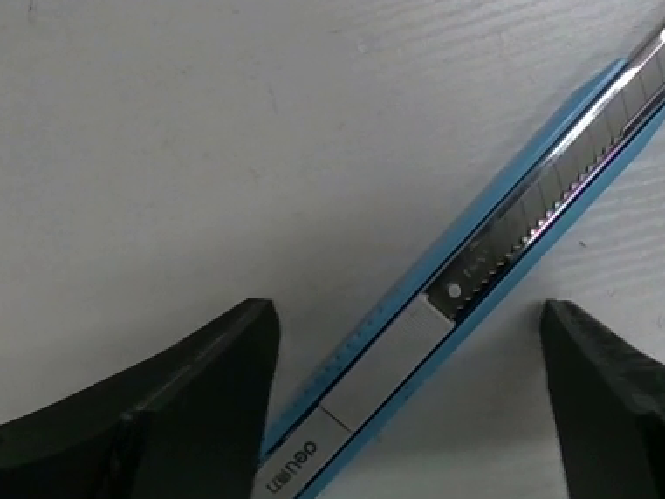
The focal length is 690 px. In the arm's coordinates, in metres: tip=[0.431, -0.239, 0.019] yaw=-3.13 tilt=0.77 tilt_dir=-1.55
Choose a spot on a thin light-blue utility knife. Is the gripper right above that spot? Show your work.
Thin light-blue utility knife: at (482, 264)
Going straight down, the gripper lands at: (407, 312)
Gap right in the picture ≈ 0.016 m
Gap up in the picture ≈ 0.012 m
Picture right, in the arm's axes = (cos(yaw), sin(yaw)) = (cos(-3.13), sin(-3.13)) = (-1.000, -0.012)
Picture up, in the arm's axes = (-sin(yaw), cos(yaw)) = (0.012, -1.000)
Move = gap right × picture right + gap up × picture up = 0.016 × (-1.000, -0.012) + 0.012 × (0.012, -1.000) = (-0.016, -0.012) m
Goal = tip + move = (0.431, -0.239) + (-0.016, -0.012) = (0.415, -0.251) m
Length of the move = √((-0.016)² + (-0.012)²) = 0.02000 m
Lined up (within 0.02 m)? 0.02000 ≥ 0.02, so no
